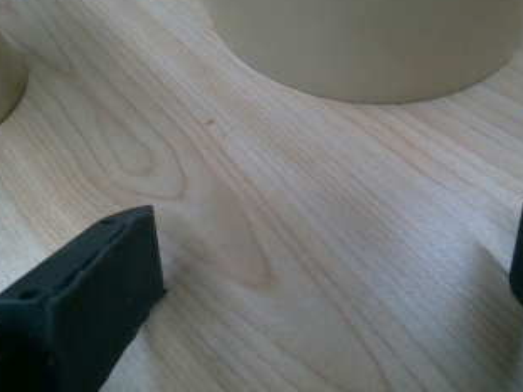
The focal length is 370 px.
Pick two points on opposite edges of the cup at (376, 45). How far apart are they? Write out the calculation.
True span ≈ 10.0 cm
Opposite edges: (227, 45), (517, 45)
Span in the image = 517 - 227 = 290 px
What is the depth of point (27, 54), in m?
0.13
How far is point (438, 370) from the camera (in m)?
0.09
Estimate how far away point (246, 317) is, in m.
0.09
